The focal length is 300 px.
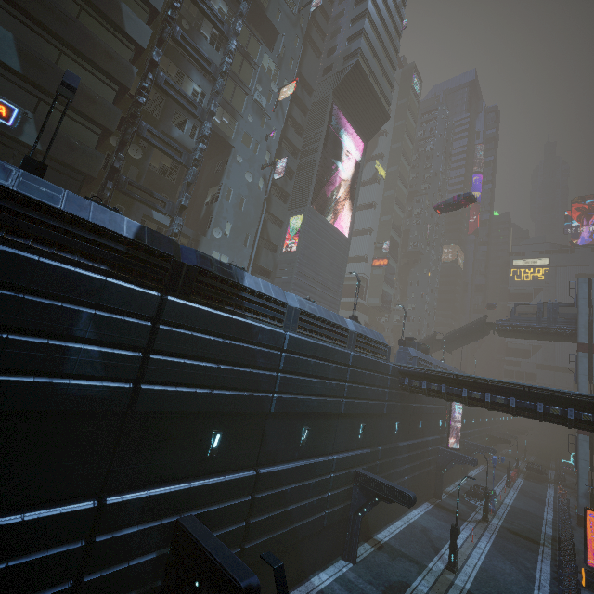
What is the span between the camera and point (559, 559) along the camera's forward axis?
66.9 ft

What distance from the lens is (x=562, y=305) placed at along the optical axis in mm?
37406

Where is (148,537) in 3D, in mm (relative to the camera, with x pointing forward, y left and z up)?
(9211, 4591, -7469)

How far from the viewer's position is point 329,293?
1398 inches

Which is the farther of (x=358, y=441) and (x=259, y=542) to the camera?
(x=358, y=441)

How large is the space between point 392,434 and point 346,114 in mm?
37161

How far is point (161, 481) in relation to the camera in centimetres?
969

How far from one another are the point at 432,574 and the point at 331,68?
4920cm

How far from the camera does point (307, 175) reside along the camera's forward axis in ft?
111

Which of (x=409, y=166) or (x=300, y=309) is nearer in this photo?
(x=300, y=309)

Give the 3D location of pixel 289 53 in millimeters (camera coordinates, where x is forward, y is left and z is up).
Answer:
(32062, 852, 26301)

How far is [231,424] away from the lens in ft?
38.6

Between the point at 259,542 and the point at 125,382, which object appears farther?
the point at 259,542

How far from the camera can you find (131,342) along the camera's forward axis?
8.77m

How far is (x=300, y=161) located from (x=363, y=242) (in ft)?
95.8

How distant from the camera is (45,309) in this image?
7309mm

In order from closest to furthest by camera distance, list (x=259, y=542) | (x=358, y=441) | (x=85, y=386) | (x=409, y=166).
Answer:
(x=85, y=386) < (x=259, y=542) < (x=358, y=441) < (x=409, y=166)

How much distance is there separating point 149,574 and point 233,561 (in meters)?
3.13

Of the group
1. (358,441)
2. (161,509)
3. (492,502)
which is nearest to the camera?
(161,509)

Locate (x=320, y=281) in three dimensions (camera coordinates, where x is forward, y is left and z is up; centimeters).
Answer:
(3422, -273, 176)

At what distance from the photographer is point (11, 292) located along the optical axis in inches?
271

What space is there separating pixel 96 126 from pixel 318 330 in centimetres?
1681

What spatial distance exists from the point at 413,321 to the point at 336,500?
195 ft
